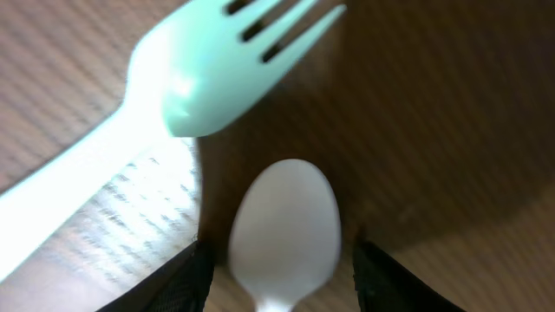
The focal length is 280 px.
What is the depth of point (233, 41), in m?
0.066
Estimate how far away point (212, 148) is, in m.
0.081
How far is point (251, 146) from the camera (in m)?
0.081
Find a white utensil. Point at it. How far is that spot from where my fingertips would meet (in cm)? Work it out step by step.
Where the fingertips would meet: at (276, 256), depth ≈ 9.5 cm
White utensil: at (286, 232), depth ≈ 8.9 cm
Ahead = object depth − fingertip depth = 8.9 − 9.5 = -0.6 cm
Right of the fingertips ≈ 0.3 cm
Down from the fingertips ≈ -1.0 cm
Straight-line distance = √(ahead² + right² + down²) = √((-0.6)² + 0.3² + (-1.0)²) = 1.2 cm
